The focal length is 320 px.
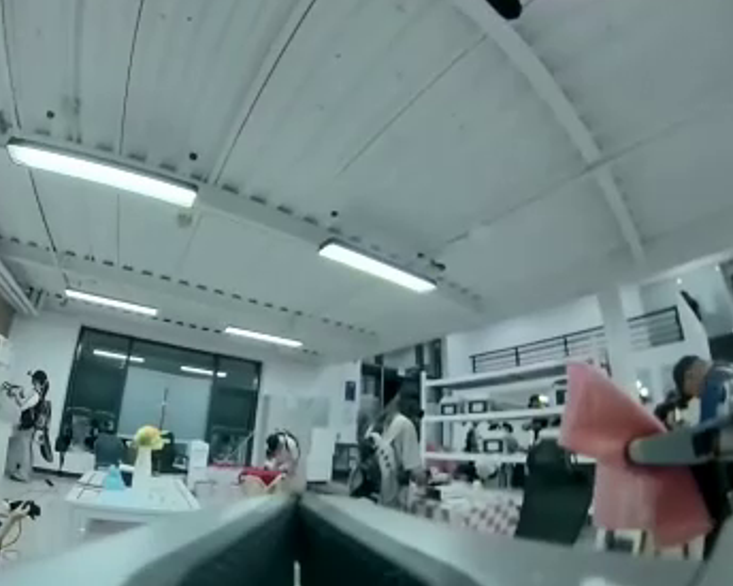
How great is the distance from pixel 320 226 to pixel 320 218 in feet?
0.310

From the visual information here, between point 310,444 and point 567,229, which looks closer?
point 567,229

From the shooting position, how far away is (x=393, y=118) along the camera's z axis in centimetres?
185.1

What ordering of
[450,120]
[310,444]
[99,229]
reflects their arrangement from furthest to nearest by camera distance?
[310,444] → [99,229] → [450,120]

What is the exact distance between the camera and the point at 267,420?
4.871 m

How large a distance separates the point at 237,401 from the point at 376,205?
3.913 meters

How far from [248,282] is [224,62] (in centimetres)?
257.9

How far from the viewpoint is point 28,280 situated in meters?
3.006

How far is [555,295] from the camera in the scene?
4024mm

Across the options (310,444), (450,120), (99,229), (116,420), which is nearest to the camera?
(450,120)

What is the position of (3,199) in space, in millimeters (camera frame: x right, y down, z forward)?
(-3199, -1034, 1757)

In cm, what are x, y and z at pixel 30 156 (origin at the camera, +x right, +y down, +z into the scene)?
(-182.6, -88.4, 116.6)

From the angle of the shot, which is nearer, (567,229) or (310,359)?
(567,229)

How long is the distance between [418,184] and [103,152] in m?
2.254

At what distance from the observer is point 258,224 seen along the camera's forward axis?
2336 mm

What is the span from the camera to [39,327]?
3.187 m

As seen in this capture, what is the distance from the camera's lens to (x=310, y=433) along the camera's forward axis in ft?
17.176

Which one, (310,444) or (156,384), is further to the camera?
(310,444)

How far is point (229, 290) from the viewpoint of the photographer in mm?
3844

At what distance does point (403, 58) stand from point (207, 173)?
4.878ft

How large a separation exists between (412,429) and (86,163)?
250.1 cm

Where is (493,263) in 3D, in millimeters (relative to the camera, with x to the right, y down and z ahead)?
(1308, -318, 3367)

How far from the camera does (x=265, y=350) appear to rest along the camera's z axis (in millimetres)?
5150
